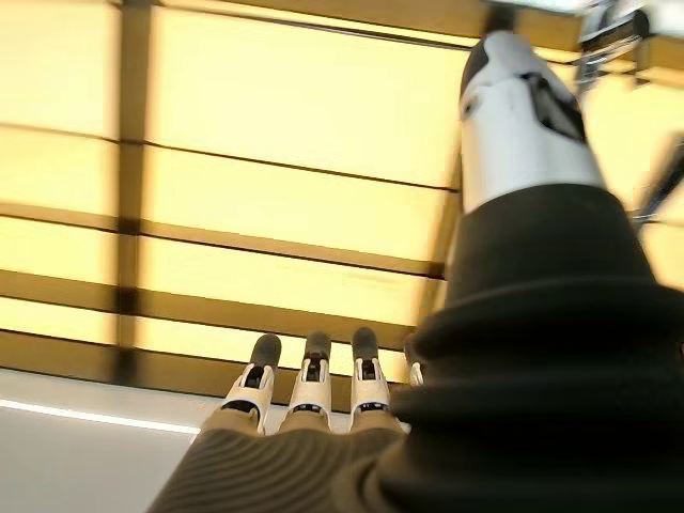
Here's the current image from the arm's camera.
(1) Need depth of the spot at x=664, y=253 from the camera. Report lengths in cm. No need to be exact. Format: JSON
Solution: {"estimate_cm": 60}
